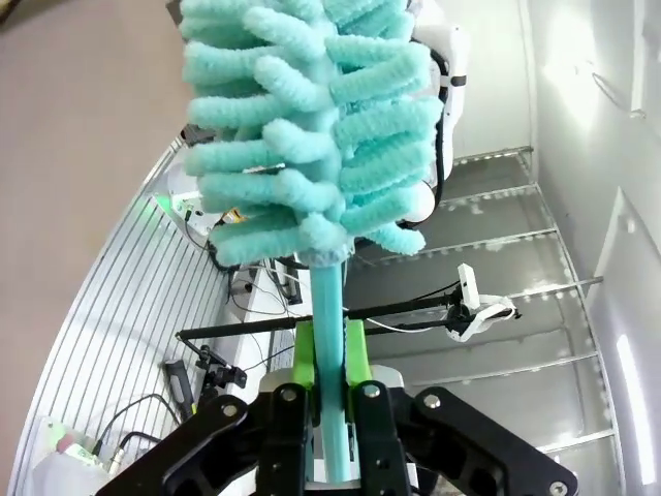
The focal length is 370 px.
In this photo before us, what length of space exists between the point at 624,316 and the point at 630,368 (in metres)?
0.38

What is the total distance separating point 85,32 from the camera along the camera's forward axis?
20.33 inches

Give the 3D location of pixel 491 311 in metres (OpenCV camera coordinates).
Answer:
(0.620, 0.226, 1.368)

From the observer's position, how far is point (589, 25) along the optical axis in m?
1.62

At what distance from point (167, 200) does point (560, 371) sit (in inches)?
103.67

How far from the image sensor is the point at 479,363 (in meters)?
2.52

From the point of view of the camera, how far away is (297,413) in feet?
0.32

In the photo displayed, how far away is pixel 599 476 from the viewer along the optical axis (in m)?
1.68

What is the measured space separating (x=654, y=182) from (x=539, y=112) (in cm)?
192.3

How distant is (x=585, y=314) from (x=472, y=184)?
181.5cm

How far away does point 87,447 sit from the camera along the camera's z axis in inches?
20.73

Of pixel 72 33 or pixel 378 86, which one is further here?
pixel 72 33

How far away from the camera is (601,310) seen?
2.43m

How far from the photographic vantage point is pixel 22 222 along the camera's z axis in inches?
15.94

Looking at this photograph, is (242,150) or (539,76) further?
(539,76)

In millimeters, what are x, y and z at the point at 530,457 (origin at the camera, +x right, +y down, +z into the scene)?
(50, 51, 76)

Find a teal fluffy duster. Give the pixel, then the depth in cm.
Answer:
(310,124), 9.2 cm

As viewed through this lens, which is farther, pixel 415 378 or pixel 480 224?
pixel 480 224
